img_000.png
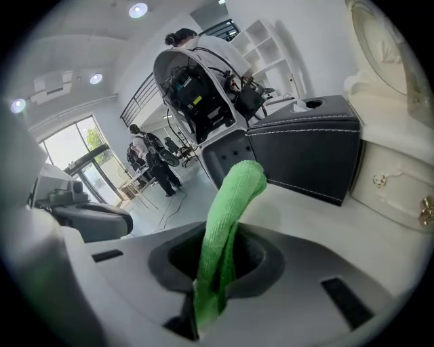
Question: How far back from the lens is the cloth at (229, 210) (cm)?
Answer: 7.1cm

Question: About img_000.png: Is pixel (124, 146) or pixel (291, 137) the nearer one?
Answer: Pixel (291, 137)

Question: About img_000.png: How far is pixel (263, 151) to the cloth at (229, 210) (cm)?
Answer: 9.5cm

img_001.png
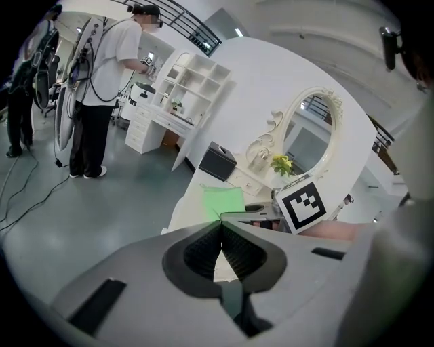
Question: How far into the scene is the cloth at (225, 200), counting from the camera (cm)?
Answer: 22.3cm

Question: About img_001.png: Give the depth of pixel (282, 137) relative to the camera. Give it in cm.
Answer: 45.7cm

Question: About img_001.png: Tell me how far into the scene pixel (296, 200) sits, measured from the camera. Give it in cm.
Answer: 11.9cm

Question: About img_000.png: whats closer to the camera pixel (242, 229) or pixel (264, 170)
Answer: Pixel (242, 229)

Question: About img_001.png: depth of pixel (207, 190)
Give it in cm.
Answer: 24.9cm

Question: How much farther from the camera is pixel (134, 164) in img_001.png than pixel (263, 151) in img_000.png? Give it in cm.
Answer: 105.9cm

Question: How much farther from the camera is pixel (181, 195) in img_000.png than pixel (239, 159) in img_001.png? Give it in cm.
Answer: 138.2cm

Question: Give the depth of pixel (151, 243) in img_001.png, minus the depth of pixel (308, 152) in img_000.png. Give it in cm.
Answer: -2.3cm

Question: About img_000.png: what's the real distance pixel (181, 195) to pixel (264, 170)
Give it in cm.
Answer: 193.8cm

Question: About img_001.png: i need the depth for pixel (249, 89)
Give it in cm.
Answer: 134.3cm

